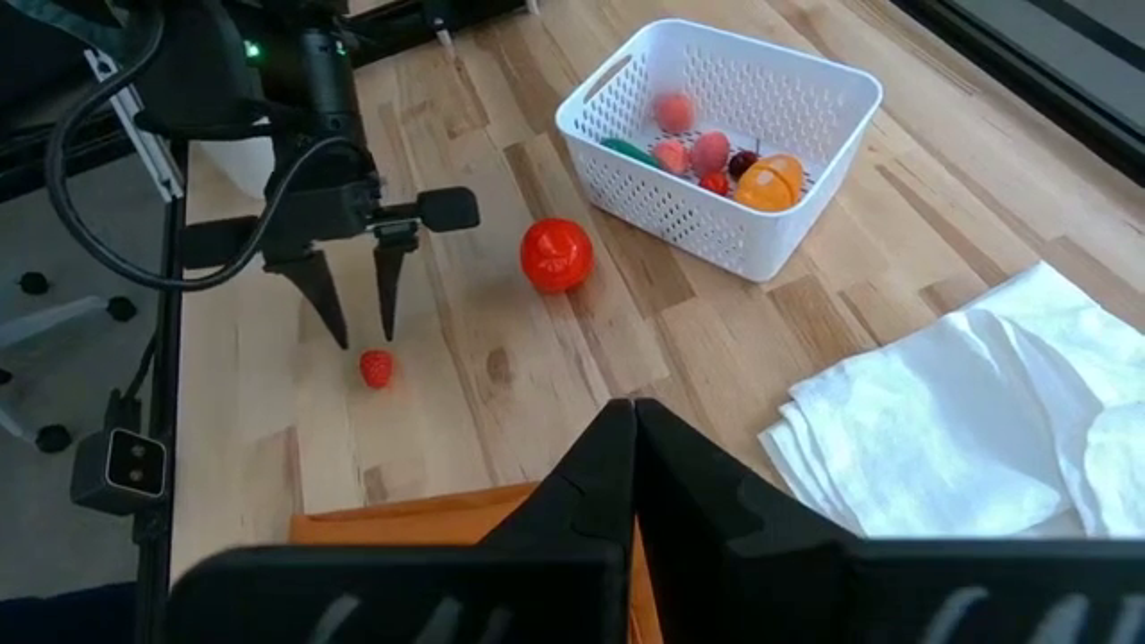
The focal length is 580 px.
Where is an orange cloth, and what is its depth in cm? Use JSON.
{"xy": [451, 519], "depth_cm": 35.9}
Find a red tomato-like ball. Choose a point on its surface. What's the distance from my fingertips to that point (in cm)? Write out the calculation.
Where the fingertips would meet: pixel (640, 421), depth ≈ 10.9 cm
Red tomato-like ball: pixel (555, 244), depth ≈ 42.2 cm
Forward = object depth − fingertip depth = 42.2 − 10.9 = 31.3 cm
Right of the fingertips ≈ -3.2 cm
Down from the fingertips ≈ -7.6 cm
Straight-line distance = √(forward² + right² + down²) = √(31.3² + (-3.2)² + (-7.6)²) = 32.4 cm
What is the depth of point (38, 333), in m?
1.721
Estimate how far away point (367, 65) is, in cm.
66.0
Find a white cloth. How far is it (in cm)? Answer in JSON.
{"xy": [963, 435], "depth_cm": 33.4}
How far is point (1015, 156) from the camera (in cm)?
44.5
